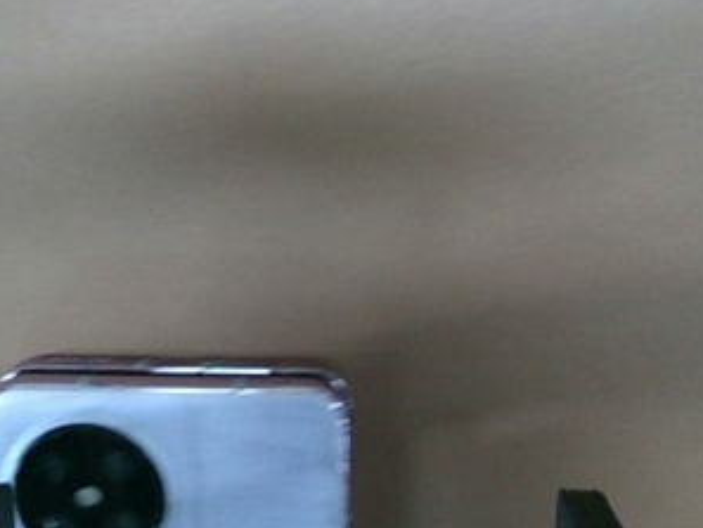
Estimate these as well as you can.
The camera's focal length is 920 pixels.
Operator: Camera distance of the spot at pixel 323,140 in meters?
Robot: 0.185 metres from the camera.
Operator: Is distance camera to the spot at pixel 3,91 smaller than 0.3 metres? Reply YES or NO.
Robot: YES.
Operator: Find the distance between the spot at pixel 100,65 and the camera. I need it in meters.
Robot: Maybe 0.181 metres.
Operator: Estimate the camera's range to the spot at pixel 240,150. I need it in meters.
Robot: Roughly 0.186 metres.
Operator: Say the depth of the spot at pixel 60,403. I need it in meters.
Robot: Around 0.186 metres.
Operator: Along the viewing direction, how far away is the spot at pixel 330,86 in meters?
Robot: I'd estimate 0.181 metres.
Operator: Say whether the spot at pixel 65,121 is located less than 0.27 metres from the camera that shot this. Reply YES or NO.
Robot: YES.
